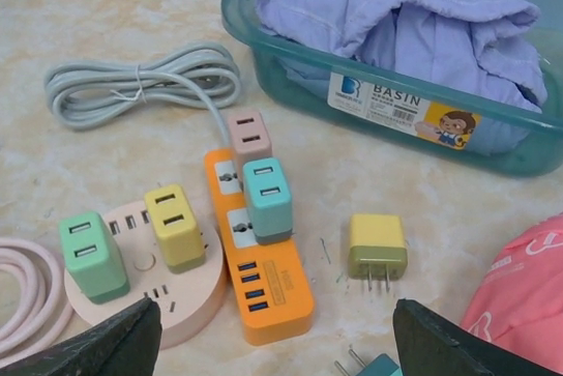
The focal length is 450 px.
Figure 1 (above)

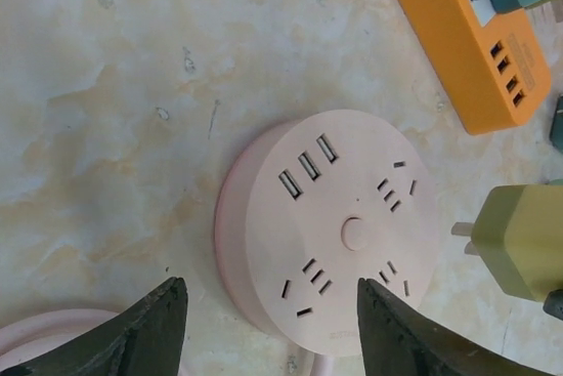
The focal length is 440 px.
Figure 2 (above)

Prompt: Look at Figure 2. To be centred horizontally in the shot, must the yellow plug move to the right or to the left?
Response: Left

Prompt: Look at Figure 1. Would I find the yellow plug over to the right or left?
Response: Left

